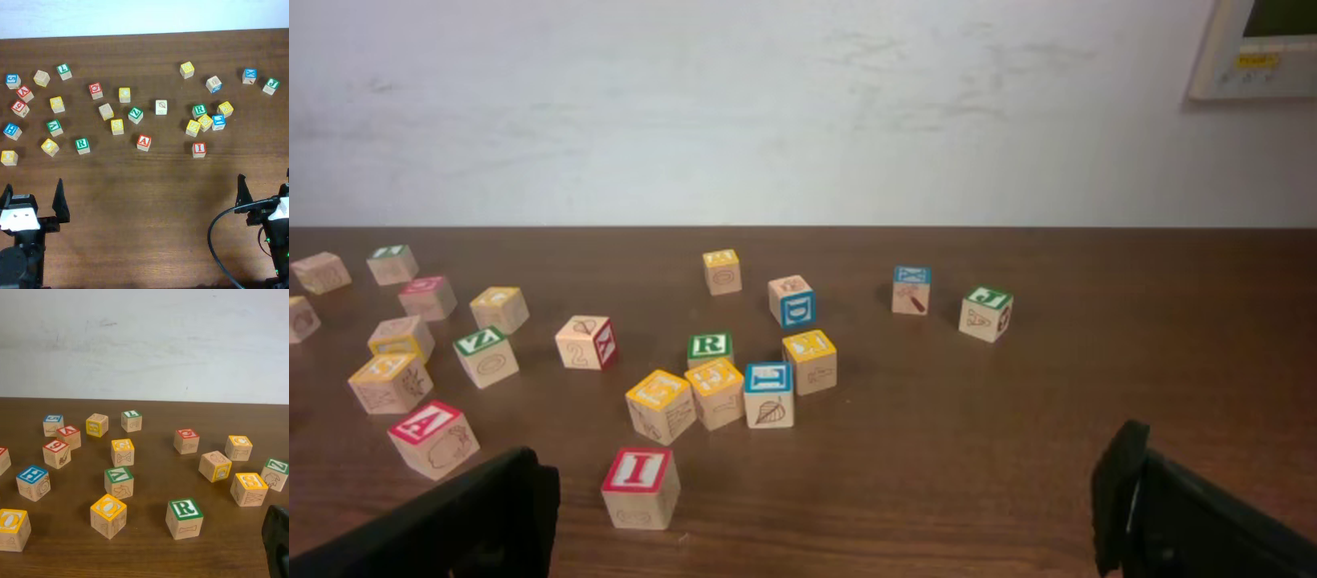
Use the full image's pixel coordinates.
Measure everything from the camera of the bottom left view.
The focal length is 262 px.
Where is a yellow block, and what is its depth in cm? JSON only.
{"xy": [11, 529], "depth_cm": 26.4}
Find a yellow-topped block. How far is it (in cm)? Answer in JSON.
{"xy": [107, 515], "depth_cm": 28.1}
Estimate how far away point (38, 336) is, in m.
0.569
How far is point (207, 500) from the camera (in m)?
0.344
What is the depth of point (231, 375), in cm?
59.4
